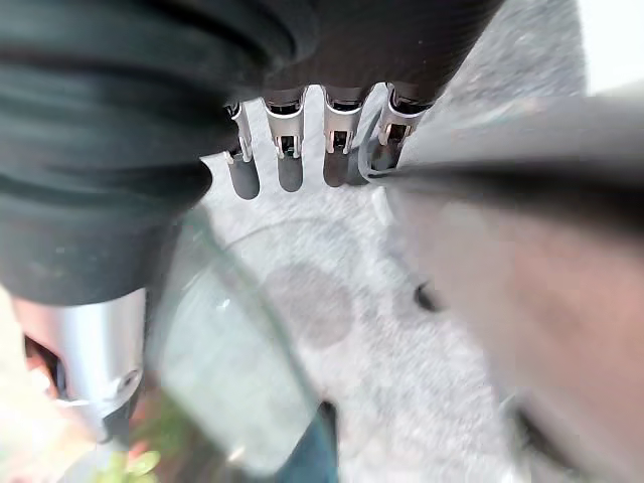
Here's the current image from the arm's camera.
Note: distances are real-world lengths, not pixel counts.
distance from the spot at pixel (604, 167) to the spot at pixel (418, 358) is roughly 702 millimetres
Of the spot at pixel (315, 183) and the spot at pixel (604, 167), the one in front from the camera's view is the spot at pixel (604, 167).
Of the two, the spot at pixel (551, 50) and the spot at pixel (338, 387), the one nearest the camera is the spot at pixel (551, 50).
